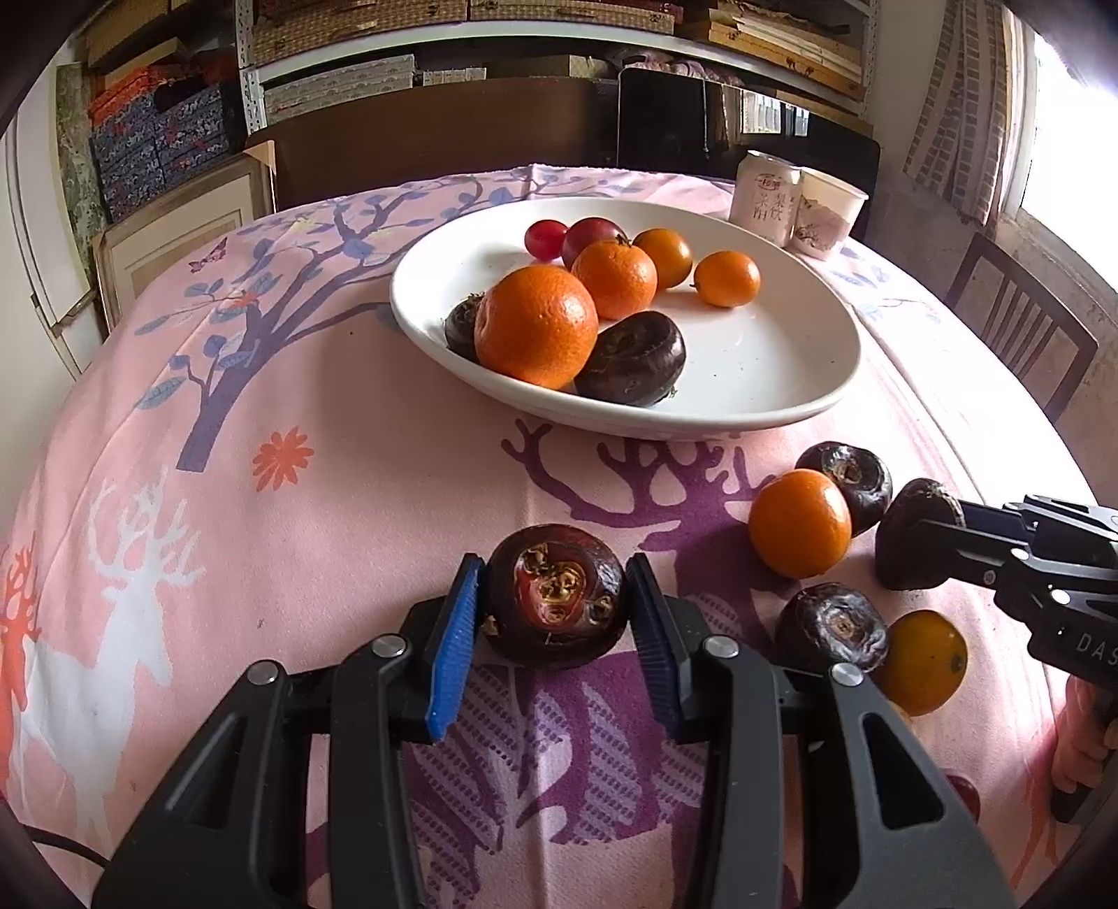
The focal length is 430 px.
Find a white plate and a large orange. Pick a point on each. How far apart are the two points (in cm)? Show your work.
White plate: pixel (774, 361), depth ≈ 20.3 cm
Large orange: pixel (537, 320), depth ≈ 13.2 cm
Gap in the image plane ≈ 12.2 cm
Depth gap = 20.3 − 13.2 = 7.1 cm
Total distance = √(gap in the image plane² + depth gap²) = √(12.2² + 7.1²) = 14.1 cm
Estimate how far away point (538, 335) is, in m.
0.133
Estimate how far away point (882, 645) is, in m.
0.092
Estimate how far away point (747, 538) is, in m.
0.144
